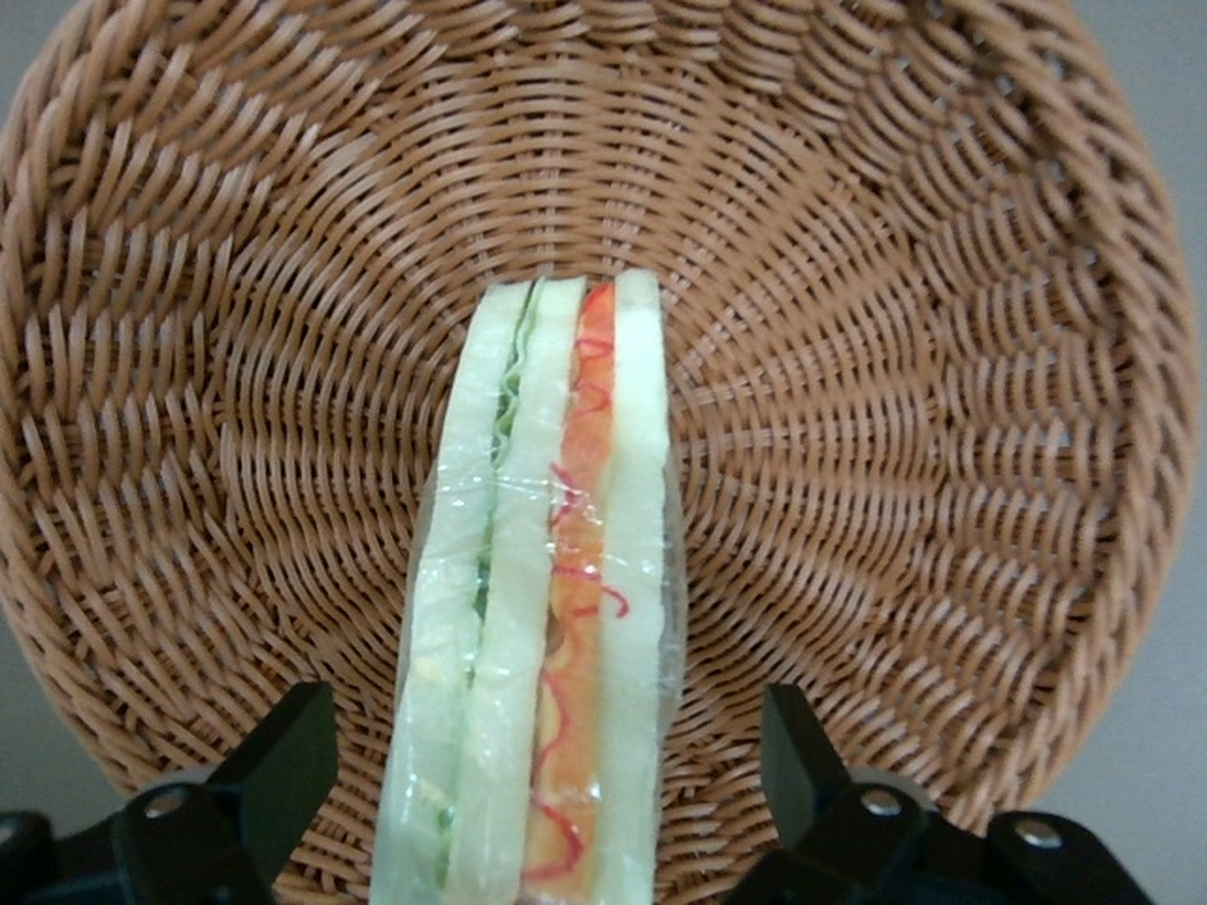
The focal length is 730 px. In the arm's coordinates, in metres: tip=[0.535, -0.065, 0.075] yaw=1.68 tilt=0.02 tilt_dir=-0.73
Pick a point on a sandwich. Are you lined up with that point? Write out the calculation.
Sandwich: pixel (547, 604)
Spot straight below the gripper: (554, 696)
Offset right in the image ≈ 0.001 m
Offset up in the image ≈ 0.029 m
Image right, in the arm's axes = (cos(yaw), sin(yaw)) = (cos(1.68), sin(1.68)) = (-0.109, 0.994)
Image up, in the arm's axes = (-sin(yaw), cos(yaw)) = (-0.994, -0.109)
Move = offset right · image right + offset up · image up = 0.001 · (-0.109, 0.994) + 0.029 · (-0.994, -0.109) = (-0.029, -0.002) m
Goal = tip + move = (0.535, -0.065) + (-0.029, -0.002) = (0.506, -0.067) m
Distance to move = √((-0.029)² + (-0.002)²) = 0.029 m
Lined up (within 0.02 m)? 0.029 ≥ 0.02, so no
